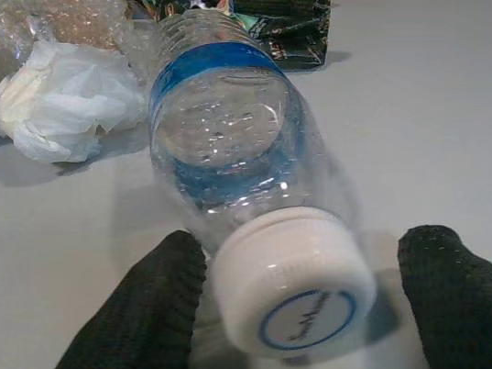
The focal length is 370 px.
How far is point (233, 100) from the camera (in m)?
0.103
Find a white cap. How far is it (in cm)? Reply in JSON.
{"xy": [291, 279], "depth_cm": 6.7}
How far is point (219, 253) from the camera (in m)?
0.076
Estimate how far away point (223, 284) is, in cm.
7.2
